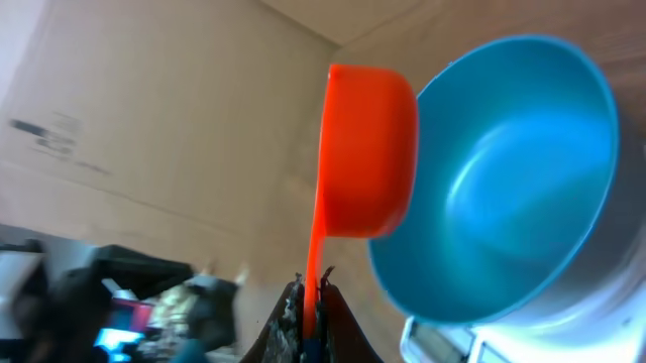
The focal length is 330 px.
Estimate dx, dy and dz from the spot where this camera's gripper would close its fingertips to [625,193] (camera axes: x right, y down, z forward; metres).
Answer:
(0.120, -0.030, 0.033)

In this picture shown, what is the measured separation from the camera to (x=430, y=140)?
10.13 inches

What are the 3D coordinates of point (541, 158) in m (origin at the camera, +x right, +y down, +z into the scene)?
(0.142, -0.014, 0.209)

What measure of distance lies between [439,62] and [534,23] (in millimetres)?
130

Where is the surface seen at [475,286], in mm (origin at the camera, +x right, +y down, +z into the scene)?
(104, 71, 218)

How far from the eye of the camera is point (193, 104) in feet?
2.94

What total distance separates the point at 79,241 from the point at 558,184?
3.600ft

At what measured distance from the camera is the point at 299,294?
8.2cm

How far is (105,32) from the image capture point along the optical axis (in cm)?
81.1

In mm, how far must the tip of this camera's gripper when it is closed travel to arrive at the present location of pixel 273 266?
676

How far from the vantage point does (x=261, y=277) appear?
2.566 ft

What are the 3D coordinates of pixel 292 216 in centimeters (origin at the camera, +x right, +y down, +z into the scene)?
(-6.3, 8.1, 73.9)

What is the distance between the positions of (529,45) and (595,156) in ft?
0.24

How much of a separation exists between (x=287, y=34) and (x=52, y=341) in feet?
2.79

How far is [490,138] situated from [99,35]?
94.3cm

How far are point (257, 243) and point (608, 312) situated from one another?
2.752 ft

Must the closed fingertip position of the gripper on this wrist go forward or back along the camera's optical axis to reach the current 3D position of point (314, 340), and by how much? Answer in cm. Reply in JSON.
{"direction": "back", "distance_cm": 2.5}

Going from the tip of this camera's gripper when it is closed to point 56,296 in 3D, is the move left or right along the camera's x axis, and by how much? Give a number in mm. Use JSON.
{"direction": "left", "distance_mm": 207}

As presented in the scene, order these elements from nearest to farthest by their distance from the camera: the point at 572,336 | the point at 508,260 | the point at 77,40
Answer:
1. the point at 572,336
2. the point at 508,260
3. the point at 77,40

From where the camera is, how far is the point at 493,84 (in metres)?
0.20

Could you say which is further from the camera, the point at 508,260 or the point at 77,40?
the point at 77,40

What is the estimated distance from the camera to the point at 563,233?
0.628 feet

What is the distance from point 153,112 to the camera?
878 millimetres

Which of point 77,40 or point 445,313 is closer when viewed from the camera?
point 445,313

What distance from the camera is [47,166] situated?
2.789ft

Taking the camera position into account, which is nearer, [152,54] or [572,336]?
[572,336]

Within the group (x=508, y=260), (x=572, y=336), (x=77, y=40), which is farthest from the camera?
(x=77, y=40)
